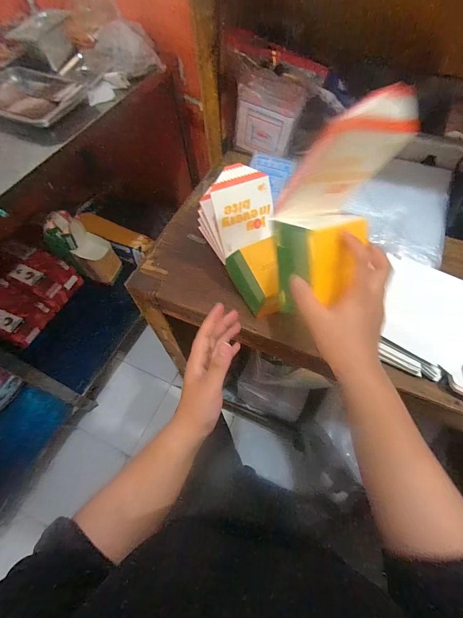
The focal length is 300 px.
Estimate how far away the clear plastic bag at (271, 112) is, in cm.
64.5
